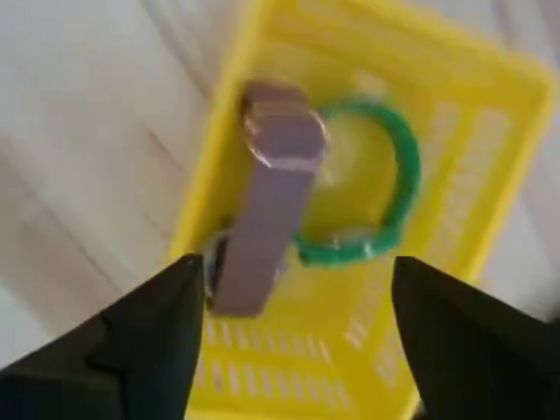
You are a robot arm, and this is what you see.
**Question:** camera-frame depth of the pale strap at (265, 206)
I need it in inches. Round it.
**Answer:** It's about 7 in away.

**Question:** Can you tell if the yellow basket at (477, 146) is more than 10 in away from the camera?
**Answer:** no

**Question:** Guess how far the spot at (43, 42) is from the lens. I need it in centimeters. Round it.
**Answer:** The spot at (43, 42) sits about 17 cm away.

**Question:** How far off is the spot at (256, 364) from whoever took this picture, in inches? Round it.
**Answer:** The spot at (256, 364) sits about 8 in away.

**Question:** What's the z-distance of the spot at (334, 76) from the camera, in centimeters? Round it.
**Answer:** Approximately 20 cm.

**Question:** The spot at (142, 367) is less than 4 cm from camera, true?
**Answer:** no

